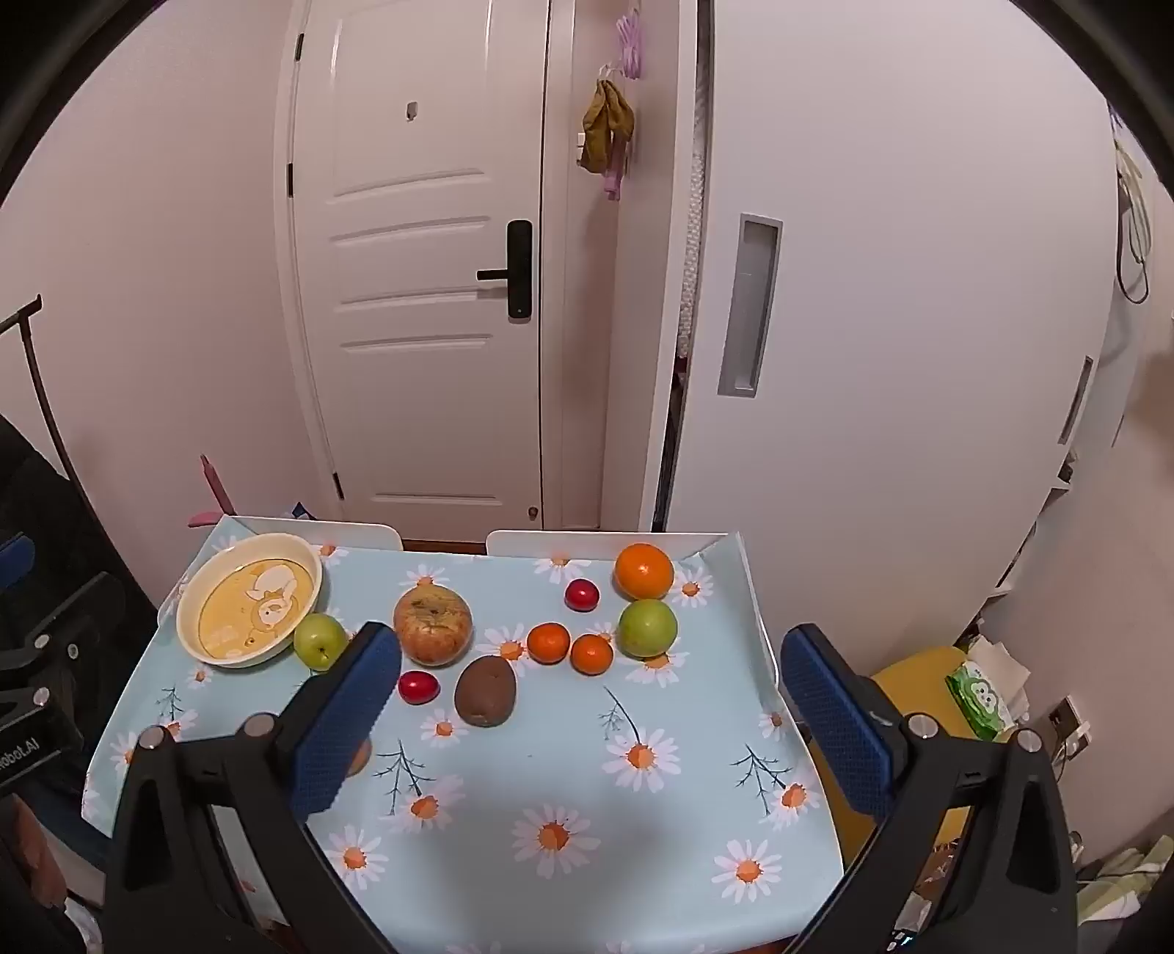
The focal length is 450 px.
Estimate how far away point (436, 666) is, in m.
0.373
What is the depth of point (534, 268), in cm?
107.8
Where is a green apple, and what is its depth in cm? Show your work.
Pixel: (646, 630)
Edge pixels: (617, 628), (677, 628)
Apparent size = 677 - 617 = 60 px
Physical size ≈ 5.3 cm
Depth = focal length * physical size / apparent size = 450 * 5.3 / 60 = 39.8 cm
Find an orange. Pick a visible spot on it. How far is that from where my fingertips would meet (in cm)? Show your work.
Where the fingertips would meet: pixel (592, 624), depth ≈ 12.9 cm
Orange: pixel (642, 568), depth ≈ 43.4 cm
Ahead = object depth - fingertip depth = 43.4 - 12.9 = 30.5 cm
Right of the fingertips ≈ 5.1 cm
Down from the fingertips ≈ 3.0 cm
Total distance = sqrt(ahead^2 + right^2 + down^2) = sqrt(30.5^2 + 5.1^2 + 3.0^2) = 31.1 cm
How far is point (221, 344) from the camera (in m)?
0.818
